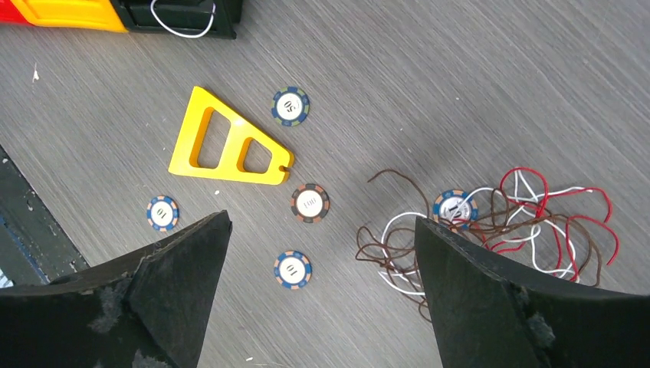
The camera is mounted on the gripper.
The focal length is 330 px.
Q: The yellow triangle is fixed in place; which horizontal direction should the yellow bin located at (91,14) be shifted to reach it?
A: right
Q: Relative to the photo, should the yellow triangle be pushed down or up so it arrives at the yellow bin located at (91,14)?
A: up
